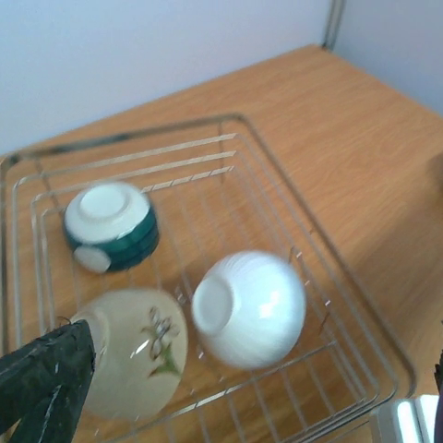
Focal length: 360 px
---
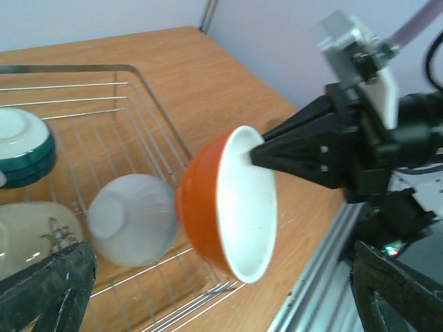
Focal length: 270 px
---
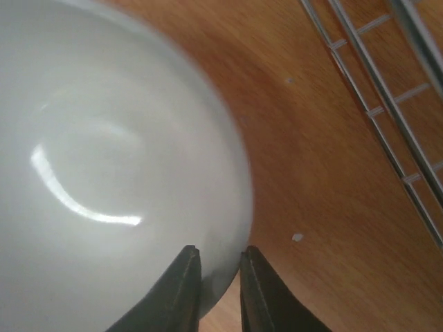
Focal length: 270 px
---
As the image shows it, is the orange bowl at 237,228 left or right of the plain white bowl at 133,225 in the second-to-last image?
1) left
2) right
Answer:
2) right
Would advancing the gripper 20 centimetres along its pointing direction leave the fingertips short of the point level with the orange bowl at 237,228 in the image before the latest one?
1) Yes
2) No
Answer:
2) No
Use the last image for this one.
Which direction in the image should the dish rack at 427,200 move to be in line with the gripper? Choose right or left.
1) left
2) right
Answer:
1) left
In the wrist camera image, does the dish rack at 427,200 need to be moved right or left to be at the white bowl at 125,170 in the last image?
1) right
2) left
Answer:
2) left
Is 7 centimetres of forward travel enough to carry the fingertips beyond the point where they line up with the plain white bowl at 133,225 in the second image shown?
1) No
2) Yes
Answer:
1) No
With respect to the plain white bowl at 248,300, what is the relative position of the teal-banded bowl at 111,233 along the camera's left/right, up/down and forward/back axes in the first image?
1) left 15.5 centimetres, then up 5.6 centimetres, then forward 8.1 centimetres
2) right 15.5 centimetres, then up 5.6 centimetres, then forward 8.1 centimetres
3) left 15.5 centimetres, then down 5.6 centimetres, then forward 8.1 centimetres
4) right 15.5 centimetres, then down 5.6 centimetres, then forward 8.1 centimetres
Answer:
1) left 15.5 centimetres, then up 5.6 centimetres, then forward 8.1 centimetres
